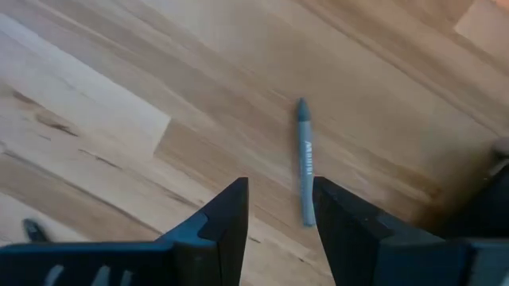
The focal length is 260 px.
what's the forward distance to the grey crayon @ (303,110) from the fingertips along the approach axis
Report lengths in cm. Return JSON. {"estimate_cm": 6.1}
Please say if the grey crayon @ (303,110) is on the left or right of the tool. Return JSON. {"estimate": "right"}
